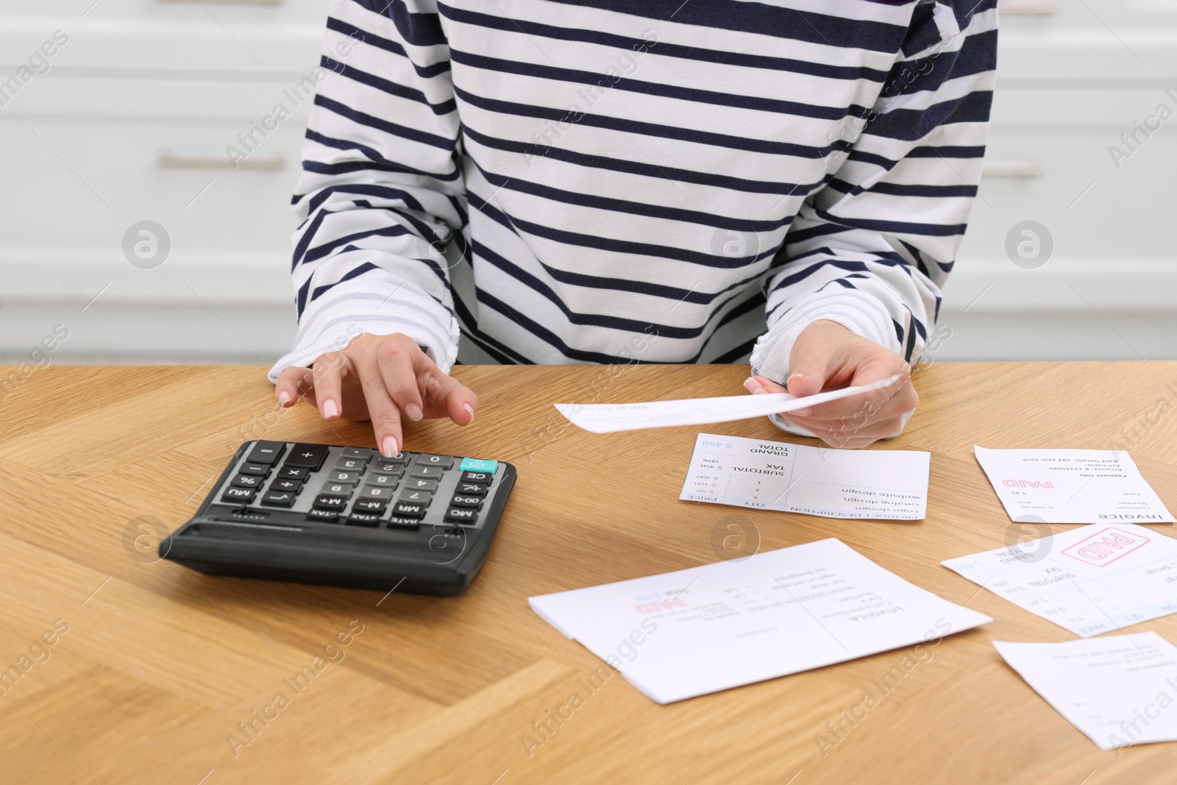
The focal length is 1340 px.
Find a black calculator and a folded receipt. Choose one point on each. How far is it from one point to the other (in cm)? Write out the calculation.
Black calculator: at (346, 518), depth ~ 68.5 cm
Folded receipt: at (699, 410), depth ~ 71.7 cm
Offset in the image plane ~ 19.1 cm
Depth offset = 71.7 - 68.5 = 3.2 cm
Distance = sqrt(offset in the image plane**2 + depth offset**2) = sqrt(19.1**2 + 3.2**2) = 19.4 cm
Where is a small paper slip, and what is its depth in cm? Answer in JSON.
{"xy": [751, 620], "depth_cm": 64.4}
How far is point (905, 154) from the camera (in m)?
0.960
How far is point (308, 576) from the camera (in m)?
0.660
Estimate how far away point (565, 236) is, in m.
1.015
